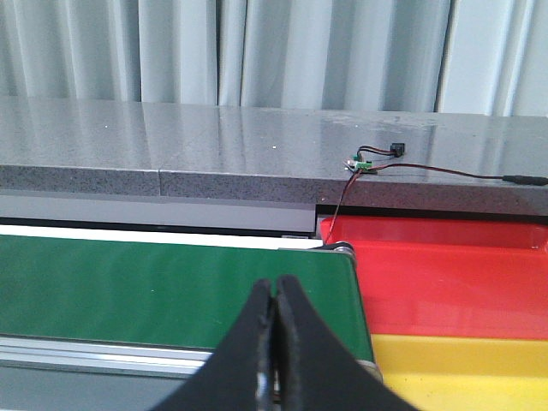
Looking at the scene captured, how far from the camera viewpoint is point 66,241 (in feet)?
1.42

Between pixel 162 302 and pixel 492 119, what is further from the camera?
pixel 492 119

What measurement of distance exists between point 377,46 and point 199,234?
72.1 centimetres

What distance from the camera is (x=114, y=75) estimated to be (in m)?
1.14

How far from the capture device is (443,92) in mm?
1088

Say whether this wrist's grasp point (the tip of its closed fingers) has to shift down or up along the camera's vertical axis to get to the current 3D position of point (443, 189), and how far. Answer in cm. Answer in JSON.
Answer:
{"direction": "up", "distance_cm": 4.0}

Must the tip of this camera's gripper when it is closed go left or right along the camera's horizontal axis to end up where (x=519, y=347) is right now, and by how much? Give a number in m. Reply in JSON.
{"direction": "right", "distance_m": 0.207}

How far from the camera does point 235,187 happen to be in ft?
1.90

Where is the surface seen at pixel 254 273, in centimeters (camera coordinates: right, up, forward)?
(-1.5, -7.1, 38.5)

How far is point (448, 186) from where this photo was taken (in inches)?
21.89

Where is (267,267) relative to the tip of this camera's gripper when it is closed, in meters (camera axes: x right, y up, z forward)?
(-0.006, -0.035, 0.277)

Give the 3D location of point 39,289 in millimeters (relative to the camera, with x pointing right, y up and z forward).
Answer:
(-193, -79, 354)

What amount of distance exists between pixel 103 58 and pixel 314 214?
0.84 m

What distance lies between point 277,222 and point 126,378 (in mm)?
335

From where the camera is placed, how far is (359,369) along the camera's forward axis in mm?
71

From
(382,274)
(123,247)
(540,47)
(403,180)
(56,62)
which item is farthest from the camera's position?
(56,62)

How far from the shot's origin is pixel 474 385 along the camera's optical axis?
35.4 centimetres

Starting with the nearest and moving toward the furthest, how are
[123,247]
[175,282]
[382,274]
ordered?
[175,282], [123,247], [382,274]

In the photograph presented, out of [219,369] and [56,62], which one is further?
[56,62]

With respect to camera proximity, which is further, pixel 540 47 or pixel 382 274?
pixel 540 47

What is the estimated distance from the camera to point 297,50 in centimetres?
108.6

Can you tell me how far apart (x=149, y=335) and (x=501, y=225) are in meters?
0.49

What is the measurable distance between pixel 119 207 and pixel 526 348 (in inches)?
20.28

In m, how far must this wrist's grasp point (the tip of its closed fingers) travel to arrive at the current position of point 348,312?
0.23

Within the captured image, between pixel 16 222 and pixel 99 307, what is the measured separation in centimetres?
38.5

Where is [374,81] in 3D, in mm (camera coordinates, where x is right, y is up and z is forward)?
(267, 293, 1092)

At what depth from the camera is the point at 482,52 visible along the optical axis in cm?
103.9
